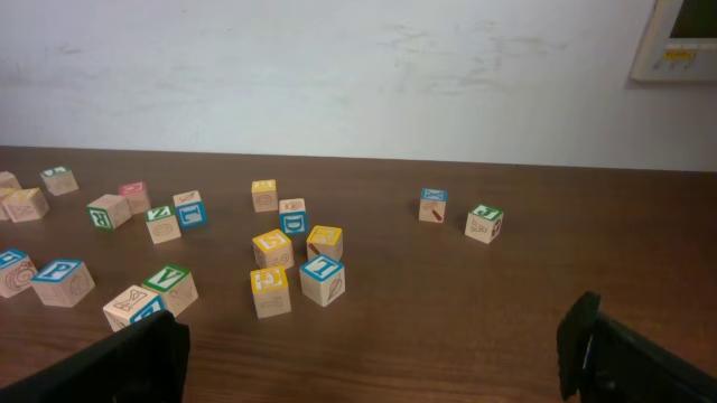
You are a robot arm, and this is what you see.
width of the cube at <270, 283>: 2.8 cm.
depth order the cube at <270, 283> vs the blue block at <191, 212> - farther: The blue block.
object length the cube at <270, 283>: 4.1 cm.
